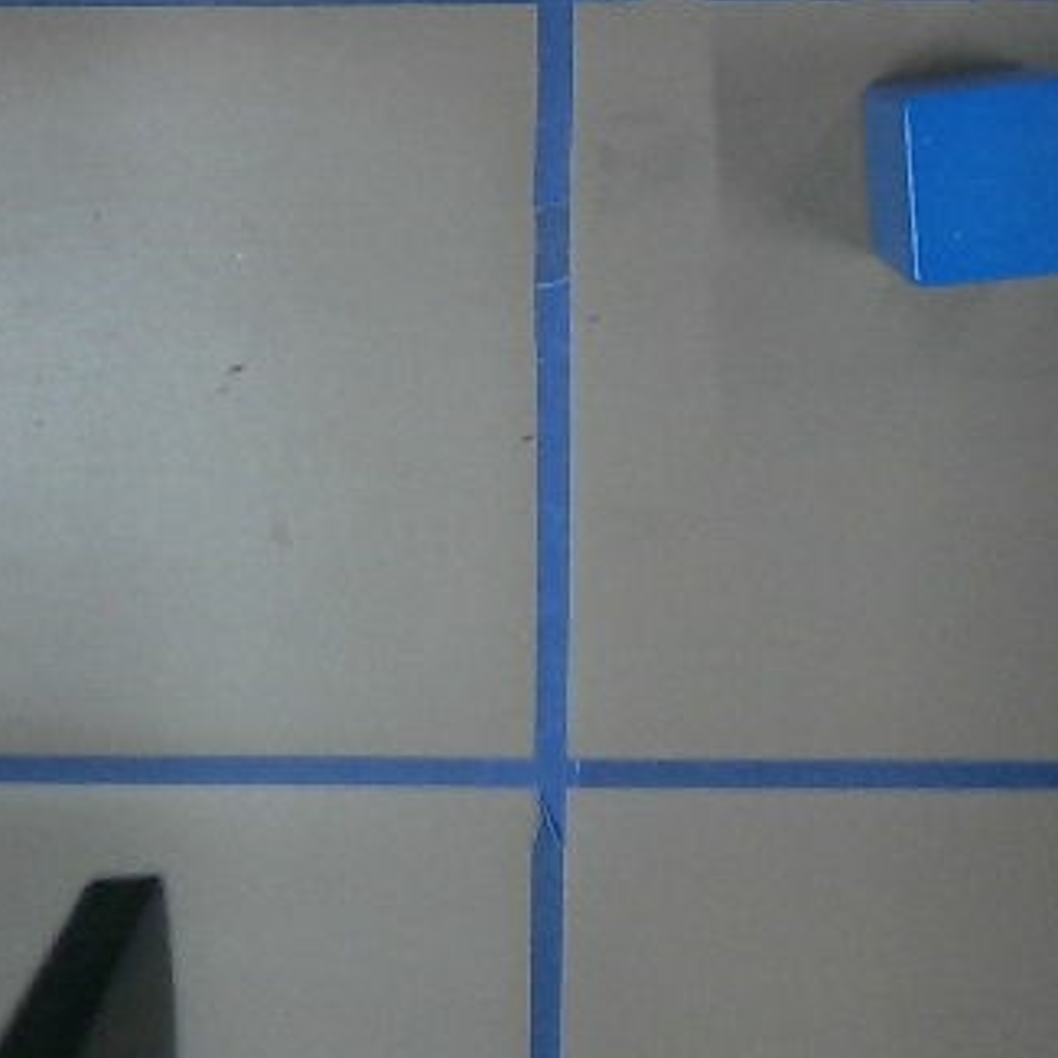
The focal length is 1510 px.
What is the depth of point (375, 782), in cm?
47.4
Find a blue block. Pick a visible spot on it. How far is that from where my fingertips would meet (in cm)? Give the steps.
Where the fingertips would meet: at (620, 907), depth ~ 16.0 cm
Blue block: at (981, 164), depth ~ 37.5 cm
Ahead = object depth - fingertip depth = 37.5 - 16.0 = 21.5 cm
Right of the fingertips ~ 10.6 cm
Down from the fingertips ~ -10.7 cm
Total distance = sqrt(ahead**2 + right**2 + down**2) = sqrt(21.5**2 + 10.6**2 + (-10.7)**2) = 26.3 cm
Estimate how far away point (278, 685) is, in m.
0.467
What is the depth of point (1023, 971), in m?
0.486
